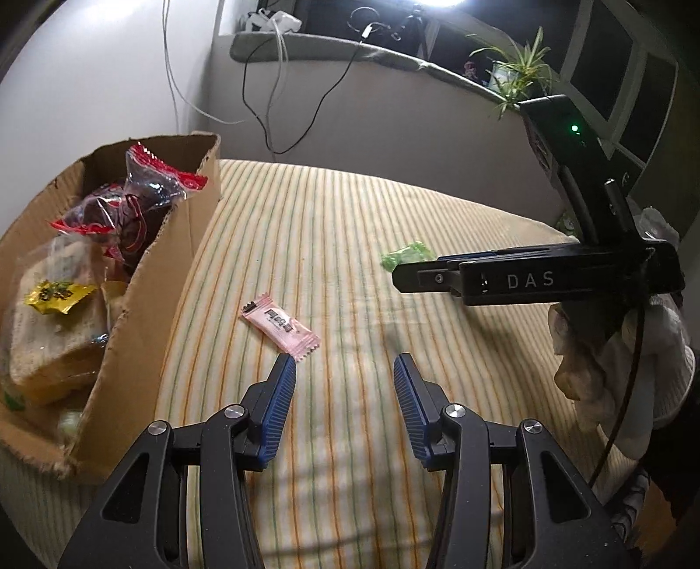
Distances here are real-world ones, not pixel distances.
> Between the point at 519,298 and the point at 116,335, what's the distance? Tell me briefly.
Best guess: 15.3cm.
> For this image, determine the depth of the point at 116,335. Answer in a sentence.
It's roughly 6.7cm from the lens.
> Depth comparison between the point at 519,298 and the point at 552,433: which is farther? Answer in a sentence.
It's the point at 552,433.
